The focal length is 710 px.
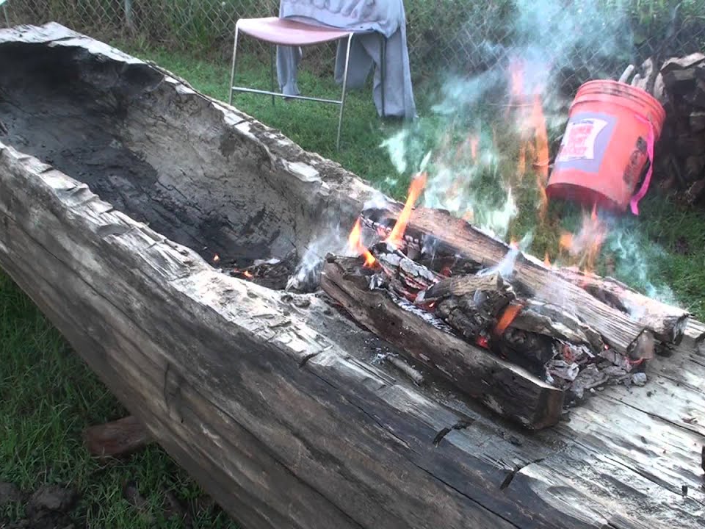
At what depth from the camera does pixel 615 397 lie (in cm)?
178

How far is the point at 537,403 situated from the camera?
1.54m

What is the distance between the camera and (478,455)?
1473 millimetres

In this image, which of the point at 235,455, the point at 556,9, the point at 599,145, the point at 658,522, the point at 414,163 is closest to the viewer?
the point at 658,522

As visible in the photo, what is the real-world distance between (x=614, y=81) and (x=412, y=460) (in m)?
3.19

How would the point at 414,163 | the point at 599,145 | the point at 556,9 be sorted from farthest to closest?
the point at 556,9 → the point at 414,163 → the point at 599,145

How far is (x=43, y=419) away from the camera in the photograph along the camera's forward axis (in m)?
2.64

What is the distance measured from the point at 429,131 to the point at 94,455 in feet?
12.4

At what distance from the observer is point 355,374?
1662mm

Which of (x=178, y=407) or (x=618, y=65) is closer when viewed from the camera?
(x=178, y=407)

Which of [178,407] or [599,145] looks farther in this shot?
[599,145]

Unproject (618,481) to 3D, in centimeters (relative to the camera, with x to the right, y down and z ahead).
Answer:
(56, 45, 148)

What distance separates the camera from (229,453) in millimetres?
1852

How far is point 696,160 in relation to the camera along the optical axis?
4288mm

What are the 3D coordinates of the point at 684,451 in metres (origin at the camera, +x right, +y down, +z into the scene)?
(0.75, 0.42, 1.60)

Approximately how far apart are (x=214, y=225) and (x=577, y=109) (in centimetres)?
238

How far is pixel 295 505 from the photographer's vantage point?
169 cm

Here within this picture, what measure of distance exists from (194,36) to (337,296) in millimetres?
5925

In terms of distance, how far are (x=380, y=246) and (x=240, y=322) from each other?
0.53 meters

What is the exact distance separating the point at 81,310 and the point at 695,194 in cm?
363

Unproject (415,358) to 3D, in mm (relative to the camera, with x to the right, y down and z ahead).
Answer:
(158, 238, 1781)

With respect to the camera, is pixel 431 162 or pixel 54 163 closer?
pixel 54 163

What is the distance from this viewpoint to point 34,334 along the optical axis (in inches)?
118
